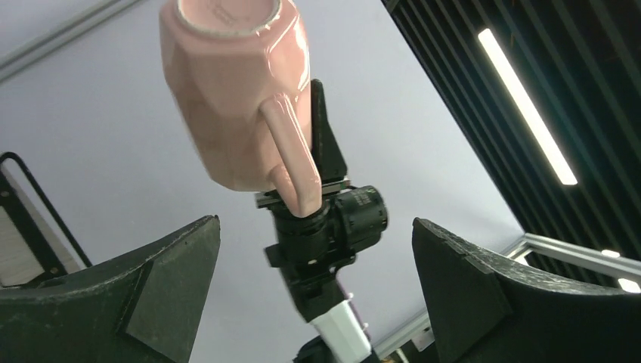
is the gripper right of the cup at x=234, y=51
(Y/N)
Y
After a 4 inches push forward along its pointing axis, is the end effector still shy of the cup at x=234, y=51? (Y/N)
N
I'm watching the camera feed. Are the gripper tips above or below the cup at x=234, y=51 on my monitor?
below
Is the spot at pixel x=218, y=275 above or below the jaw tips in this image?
below
